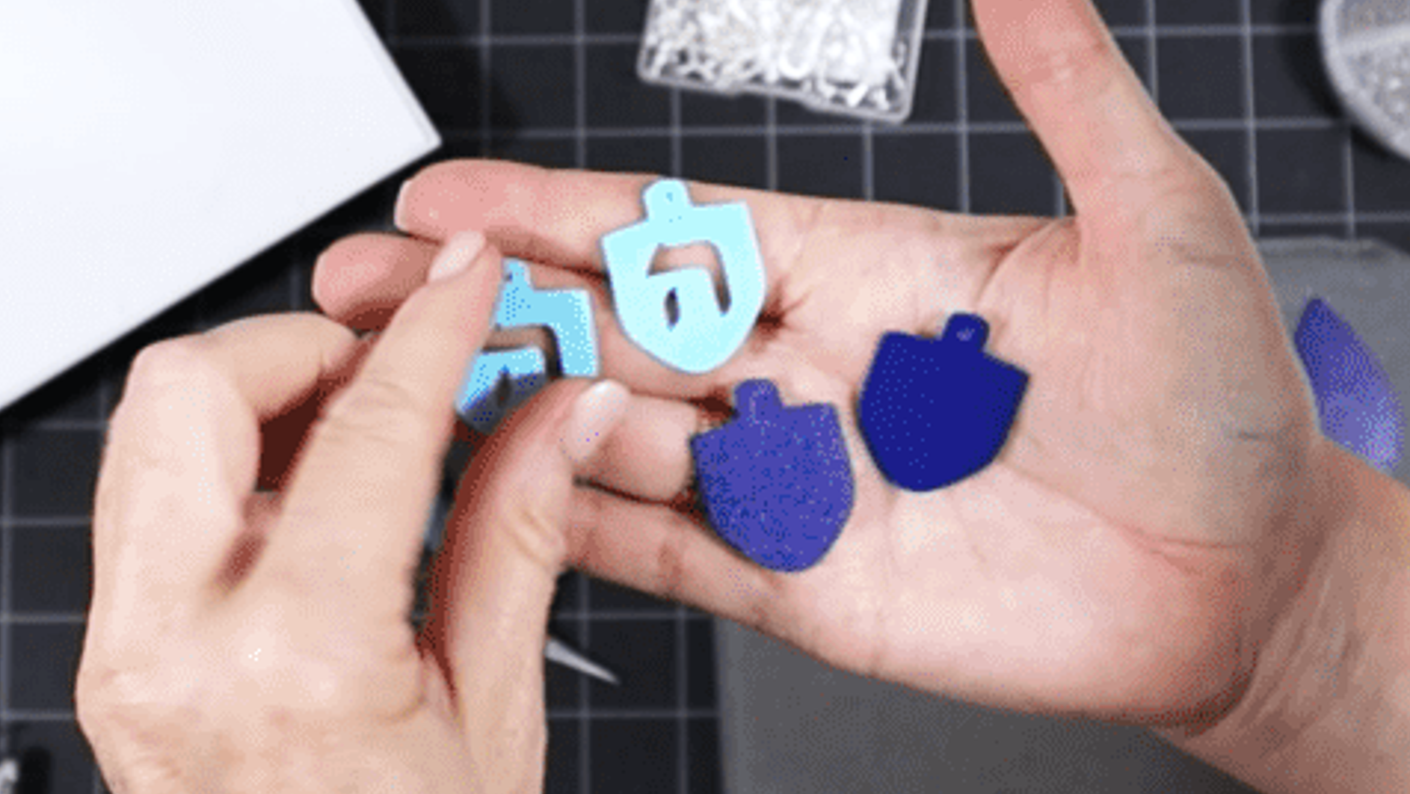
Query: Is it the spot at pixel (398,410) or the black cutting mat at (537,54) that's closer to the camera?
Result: The spot at pixel (398,410).
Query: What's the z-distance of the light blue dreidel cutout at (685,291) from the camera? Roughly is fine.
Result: 53cm.
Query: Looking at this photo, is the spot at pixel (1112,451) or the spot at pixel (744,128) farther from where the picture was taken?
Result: The spot at pixel (744,128).
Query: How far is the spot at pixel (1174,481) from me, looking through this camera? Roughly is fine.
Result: 49cm.
